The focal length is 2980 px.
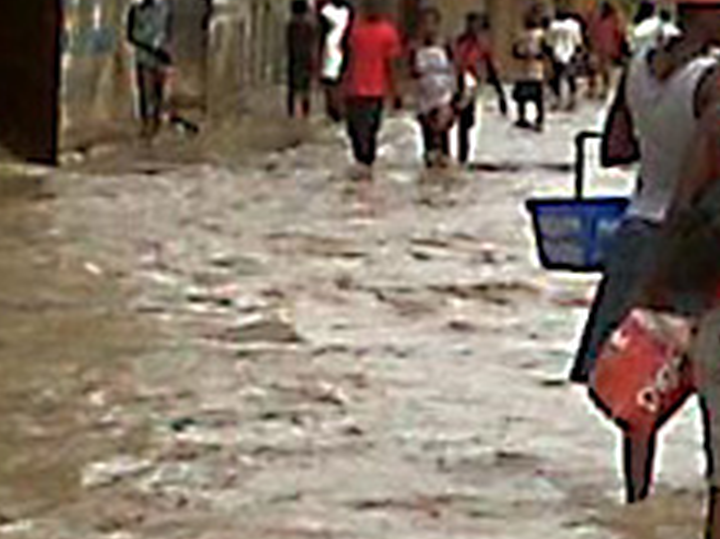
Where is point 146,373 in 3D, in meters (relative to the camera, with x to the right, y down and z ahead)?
(-0.85, 0.41, 11.94)

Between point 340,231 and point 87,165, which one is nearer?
point 340,231

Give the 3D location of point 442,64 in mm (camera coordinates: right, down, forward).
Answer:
(706, -1766, 25611)

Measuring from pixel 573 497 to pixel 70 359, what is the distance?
3.51 metres

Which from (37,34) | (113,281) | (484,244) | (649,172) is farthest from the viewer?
(37,34)

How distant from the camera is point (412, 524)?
8.77 m

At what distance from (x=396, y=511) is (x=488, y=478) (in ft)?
2.47

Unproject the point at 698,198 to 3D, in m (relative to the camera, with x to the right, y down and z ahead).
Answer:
(0.82, -0.17, 7.16)

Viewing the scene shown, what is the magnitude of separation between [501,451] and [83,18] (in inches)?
628

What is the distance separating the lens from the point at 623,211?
9.28 m

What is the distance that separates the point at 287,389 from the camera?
1161cm

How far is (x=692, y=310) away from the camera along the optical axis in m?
7.65

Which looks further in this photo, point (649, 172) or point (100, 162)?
point (100, 162)

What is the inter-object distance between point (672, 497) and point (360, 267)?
747 centimetres

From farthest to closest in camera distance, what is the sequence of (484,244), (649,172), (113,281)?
1. (484,244)
2. (113,281)
3. (649,172)

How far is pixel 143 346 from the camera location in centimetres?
1276

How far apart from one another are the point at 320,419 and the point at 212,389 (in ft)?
2.63

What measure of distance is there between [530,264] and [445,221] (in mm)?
3077

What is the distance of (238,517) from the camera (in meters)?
8.83

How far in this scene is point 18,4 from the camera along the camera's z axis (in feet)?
78.2

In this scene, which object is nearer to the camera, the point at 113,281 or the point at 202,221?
the point at 113,281

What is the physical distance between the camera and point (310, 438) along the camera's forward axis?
34.0 feet

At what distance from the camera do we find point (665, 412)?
8.40m
